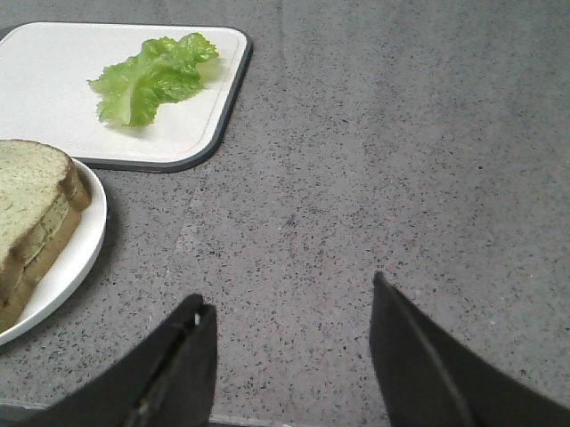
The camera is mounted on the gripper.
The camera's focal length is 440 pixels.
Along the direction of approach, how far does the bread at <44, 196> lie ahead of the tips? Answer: The bread at <44, 196> is 0.196 m ahead.
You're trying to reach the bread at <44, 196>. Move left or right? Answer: I'd say left.
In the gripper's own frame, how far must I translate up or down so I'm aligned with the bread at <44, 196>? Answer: It's 0.034 m down in the gripper's frame.
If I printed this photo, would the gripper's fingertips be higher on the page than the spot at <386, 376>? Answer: Yes.
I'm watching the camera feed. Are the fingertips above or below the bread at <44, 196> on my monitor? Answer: The fingertips appear below the bread at <44, 196> in the image.
